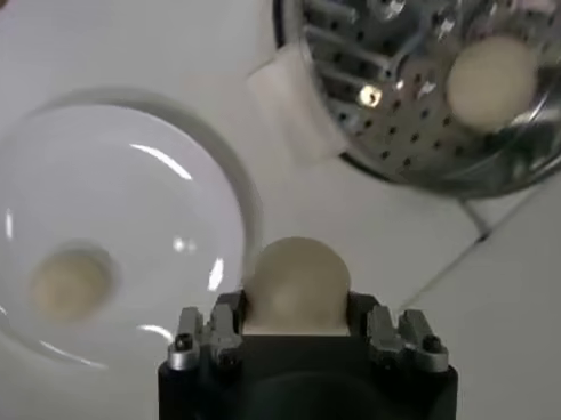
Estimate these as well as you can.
Distance of the spot at pixel x=61, y=106 from the lens? No need to be exact. Spell it out.
Four hundred twelve millimetres
Distance of the steamer at x=366, y=104 from the lens? No need to be exact. Spell it out.
Three hundred thirty-two millimetres
Distance of the spot at pixel x=351, y=63 from the lens? No need to be exact. Spell it out.
Three hundred twenty-two millimetres
